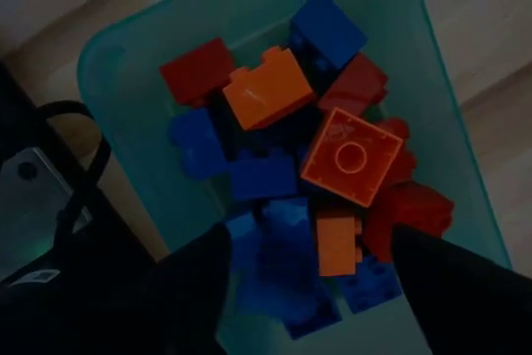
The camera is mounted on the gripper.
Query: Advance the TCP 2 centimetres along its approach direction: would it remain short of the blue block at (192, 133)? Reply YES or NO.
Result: YES.
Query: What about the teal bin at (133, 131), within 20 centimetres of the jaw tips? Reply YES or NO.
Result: YES.
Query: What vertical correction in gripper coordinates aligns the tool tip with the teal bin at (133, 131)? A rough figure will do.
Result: Up 3 centimetres.
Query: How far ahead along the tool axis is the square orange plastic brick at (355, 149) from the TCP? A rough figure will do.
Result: Around 3 centimetres.
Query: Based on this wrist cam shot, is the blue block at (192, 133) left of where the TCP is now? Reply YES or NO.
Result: YES.
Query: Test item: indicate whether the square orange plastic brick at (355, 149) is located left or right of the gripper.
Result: Right.
